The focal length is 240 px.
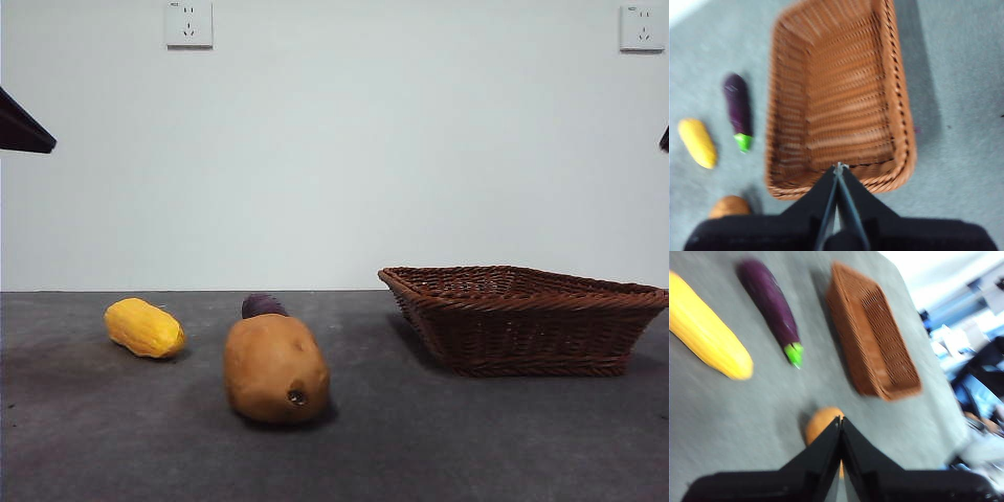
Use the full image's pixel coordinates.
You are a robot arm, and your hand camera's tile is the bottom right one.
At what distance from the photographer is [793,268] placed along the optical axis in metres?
0.46

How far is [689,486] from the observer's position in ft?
0.67

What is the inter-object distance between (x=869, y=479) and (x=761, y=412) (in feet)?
0.80

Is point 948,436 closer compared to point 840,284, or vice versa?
point 840,284

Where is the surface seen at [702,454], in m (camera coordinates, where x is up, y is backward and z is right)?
(-0.073, -0.222, -0.128)

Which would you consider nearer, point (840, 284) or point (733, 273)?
point (733, 273)

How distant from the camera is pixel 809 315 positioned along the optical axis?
433 millimetres

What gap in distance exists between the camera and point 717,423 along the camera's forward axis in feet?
0.80

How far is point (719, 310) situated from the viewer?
0.30 m

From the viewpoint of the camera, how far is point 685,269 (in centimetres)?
28.6

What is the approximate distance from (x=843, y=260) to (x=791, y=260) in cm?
23.1

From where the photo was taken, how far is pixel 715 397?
25.1cm

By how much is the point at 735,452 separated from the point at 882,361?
38.1 cm

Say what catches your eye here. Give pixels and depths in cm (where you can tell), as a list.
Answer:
- potato (821, 426)
- corn (705, 335): 23.8 cm

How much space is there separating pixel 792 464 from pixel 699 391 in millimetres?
206

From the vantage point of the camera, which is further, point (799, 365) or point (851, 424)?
point (799, 365)

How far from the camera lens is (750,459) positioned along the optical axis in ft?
0.83

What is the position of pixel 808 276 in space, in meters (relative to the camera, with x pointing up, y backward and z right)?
(0.203, -0.480, -0.065)
